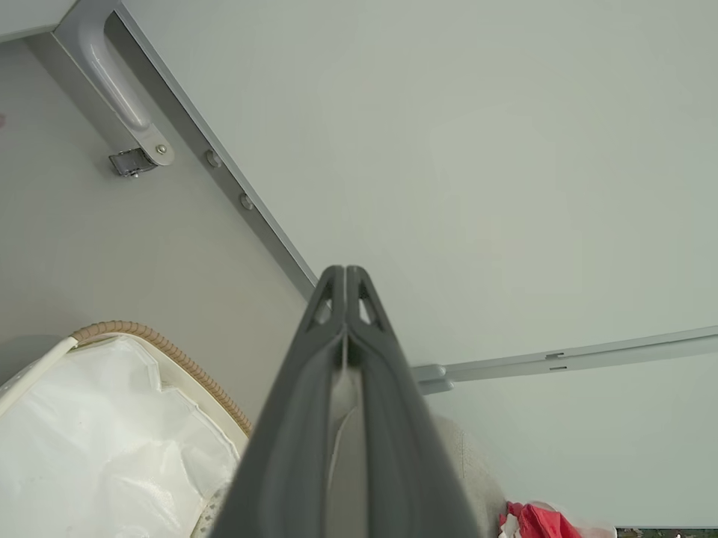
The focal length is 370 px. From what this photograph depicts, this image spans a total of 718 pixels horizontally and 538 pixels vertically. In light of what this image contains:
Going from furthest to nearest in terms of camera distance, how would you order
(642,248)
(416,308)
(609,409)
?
(609,409) > (416,308) > (642,248)

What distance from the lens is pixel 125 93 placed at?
0.46 m

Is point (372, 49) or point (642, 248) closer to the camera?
point (372, 49)

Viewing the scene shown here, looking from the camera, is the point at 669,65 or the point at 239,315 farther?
the point at 239,315

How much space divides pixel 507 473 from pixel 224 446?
1066 millimetres

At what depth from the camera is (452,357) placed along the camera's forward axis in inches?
34.79

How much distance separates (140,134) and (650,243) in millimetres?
798

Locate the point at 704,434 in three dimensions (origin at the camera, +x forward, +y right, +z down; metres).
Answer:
(0.901, 0.830, 0.399)

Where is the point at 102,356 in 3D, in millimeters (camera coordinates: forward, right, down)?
(339, -247, 85)

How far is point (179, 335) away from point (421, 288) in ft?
1.50

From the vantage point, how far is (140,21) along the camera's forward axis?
501 millimetres

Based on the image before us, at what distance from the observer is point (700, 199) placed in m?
0.55

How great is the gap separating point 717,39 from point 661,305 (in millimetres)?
450

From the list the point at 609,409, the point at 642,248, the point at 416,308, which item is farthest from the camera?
the point at 609,409

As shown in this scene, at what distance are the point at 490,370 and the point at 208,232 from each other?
2.310 ft

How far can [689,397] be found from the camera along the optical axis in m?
0.83

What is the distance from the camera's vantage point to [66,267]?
42.8cm

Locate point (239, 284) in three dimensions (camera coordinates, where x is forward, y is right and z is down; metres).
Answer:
(0.691, -0.226, 0.028)

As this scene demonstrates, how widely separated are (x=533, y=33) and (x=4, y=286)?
0.68 meters

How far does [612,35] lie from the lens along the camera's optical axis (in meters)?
0.43

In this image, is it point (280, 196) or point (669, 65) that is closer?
point (669, 65)

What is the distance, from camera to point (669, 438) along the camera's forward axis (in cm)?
93.3

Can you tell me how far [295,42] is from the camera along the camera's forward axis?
0.49 m
